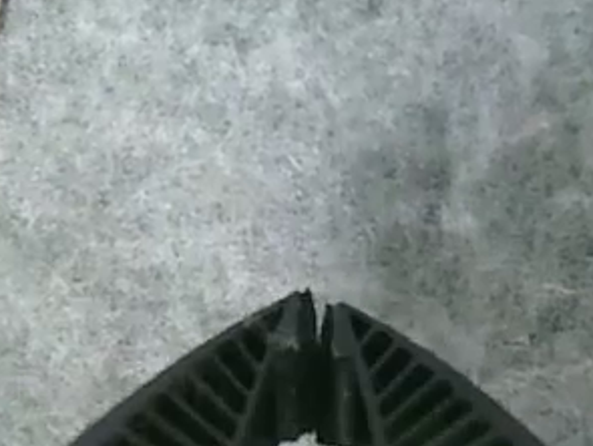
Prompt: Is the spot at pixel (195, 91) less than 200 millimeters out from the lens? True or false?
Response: True

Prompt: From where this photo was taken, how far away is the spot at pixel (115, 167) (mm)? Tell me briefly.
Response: The camera is 155 millimeters from the spot at pixel (115, 167).

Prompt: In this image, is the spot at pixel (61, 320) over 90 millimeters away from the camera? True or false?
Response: True

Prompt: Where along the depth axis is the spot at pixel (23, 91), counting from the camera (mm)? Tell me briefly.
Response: About 156 millimeters.

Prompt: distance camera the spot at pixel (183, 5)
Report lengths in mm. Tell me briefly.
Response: It's 152 millimeters away.

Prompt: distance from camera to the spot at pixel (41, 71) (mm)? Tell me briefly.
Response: Roughly 156 millimeters from the viewpoint.

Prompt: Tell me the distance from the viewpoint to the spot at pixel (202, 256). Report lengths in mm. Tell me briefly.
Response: Close to 153 millimeters.

